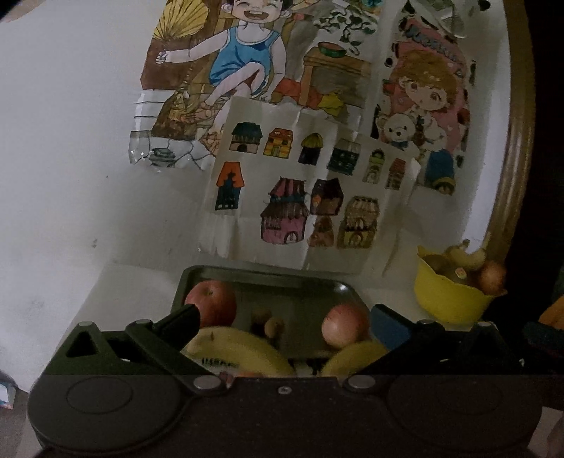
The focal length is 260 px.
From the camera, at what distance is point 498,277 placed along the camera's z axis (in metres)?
0.356

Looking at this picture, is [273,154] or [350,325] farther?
[273,154]

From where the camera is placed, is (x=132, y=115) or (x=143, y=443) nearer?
(x=143, y=443)

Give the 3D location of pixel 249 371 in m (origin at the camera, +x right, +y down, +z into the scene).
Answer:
(-0.036, 0.131, 0.246)

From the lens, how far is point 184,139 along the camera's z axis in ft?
1.215

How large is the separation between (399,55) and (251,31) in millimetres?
279

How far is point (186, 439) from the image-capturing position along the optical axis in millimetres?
38

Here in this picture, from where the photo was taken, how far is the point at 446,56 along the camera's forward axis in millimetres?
388

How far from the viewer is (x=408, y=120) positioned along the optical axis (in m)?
0.432

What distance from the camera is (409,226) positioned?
51.6 centimetres

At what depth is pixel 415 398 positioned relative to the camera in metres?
0.048

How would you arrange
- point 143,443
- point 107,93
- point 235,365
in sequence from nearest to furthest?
point 143,443 → point 235,365 → point 107,93

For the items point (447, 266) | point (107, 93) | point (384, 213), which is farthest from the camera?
point (384, 213)

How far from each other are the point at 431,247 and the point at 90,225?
70.9 cm

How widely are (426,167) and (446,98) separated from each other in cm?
17.1

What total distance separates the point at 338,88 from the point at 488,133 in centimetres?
43.3

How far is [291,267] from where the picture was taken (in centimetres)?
47.0

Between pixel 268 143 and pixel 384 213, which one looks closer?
pixel 268 143

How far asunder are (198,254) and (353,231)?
282 millimetres

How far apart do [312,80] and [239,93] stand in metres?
0.121

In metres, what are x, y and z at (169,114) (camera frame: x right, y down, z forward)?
(-0.180, -0.199, 0.349)

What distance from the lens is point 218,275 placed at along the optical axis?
44.5cm

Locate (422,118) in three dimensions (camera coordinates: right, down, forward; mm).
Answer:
(273, -248, 435)
